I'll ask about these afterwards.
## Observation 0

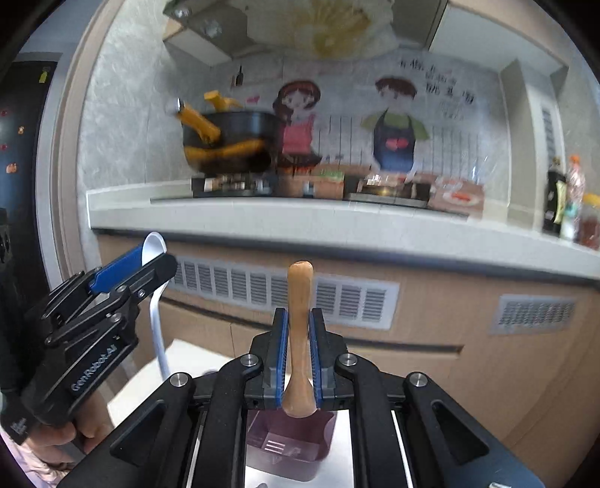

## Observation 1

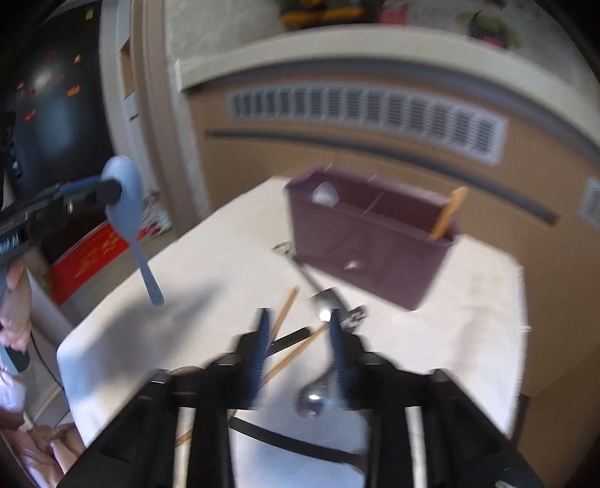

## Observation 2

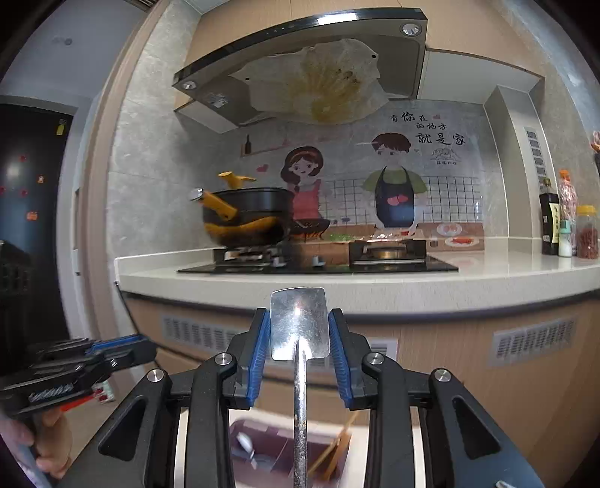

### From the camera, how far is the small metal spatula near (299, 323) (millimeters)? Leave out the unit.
116

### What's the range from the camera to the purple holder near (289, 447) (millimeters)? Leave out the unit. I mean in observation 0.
230

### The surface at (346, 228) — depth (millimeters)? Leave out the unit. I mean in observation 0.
279

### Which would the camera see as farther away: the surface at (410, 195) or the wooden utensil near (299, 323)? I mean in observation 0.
surface at (410, 195)

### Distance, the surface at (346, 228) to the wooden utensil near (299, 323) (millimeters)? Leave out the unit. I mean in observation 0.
178

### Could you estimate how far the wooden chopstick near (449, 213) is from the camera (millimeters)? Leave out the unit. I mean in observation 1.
197

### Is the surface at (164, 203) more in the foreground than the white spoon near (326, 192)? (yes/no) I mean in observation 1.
no

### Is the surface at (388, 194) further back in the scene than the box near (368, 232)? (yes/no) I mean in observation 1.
yes

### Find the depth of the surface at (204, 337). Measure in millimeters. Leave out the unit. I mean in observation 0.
443

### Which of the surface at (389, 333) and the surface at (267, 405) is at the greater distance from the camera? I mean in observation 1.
surface at (389, 333)

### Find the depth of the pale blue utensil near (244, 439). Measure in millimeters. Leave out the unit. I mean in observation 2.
275

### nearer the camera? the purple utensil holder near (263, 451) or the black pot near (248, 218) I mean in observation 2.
purple utensil holder

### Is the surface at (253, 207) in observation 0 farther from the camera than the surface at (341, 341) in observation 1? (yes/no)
yes

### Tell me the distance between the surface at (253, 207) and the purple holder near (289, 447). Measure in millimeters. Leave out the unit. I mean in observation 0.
334

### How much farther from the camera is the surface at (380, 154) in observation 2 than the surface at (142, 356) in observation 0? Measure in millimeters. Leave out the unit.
237

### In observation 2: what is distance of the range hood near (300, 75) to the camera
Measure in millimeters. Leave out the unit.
597

